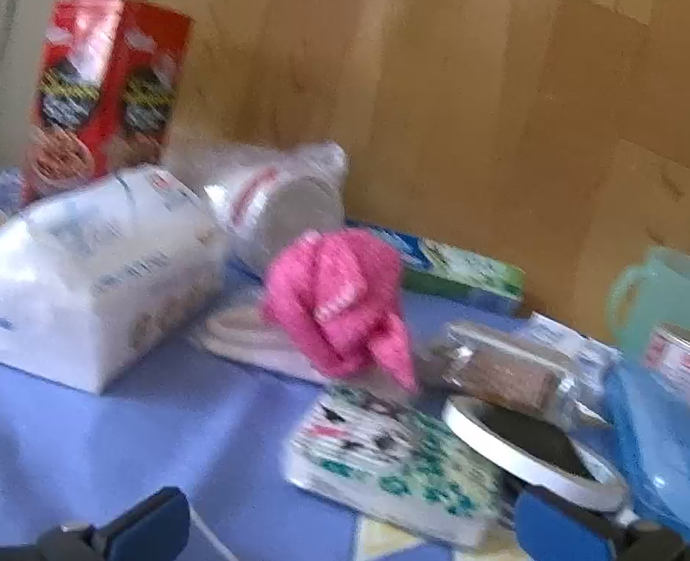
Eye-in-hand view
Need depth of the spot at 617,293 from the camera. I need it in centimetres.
~42.4 centimetres.
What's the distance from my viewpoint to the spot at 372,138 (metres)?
~0.498 metres.
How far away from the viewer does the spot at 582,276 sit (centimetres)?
~49.9 centimetres.
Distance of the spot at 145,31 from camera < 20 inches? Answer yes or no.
Yes.
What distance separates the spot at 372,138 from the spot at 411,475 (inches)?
~15.0 inches.
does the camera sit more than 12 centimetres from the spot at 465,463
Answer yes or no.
Yes.
